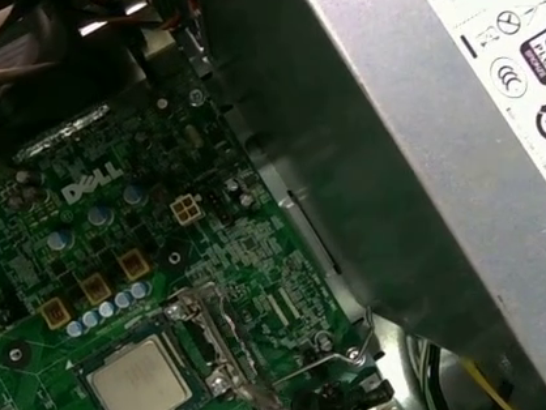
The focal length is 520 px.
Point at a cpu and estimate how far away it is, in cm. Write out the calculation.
Position in the image: (137, 383)
Opposite edges: (102, 407), (178, 366)
Apparent span = √((178 − 102)² + (407 − 366)²) = 86 px
Actual span ≈ 3.4 cm
Depth = focal length × actual span ÷ apparent span = 520 × 3.4 ÷ 86 = 20.6 cm
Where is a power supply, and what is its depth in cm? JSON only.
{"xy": [457, 73], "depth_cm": 8.9}
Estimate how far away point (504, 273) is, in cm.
8.7
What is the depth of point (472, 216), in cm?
8.7
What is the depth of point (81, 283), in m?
0.210
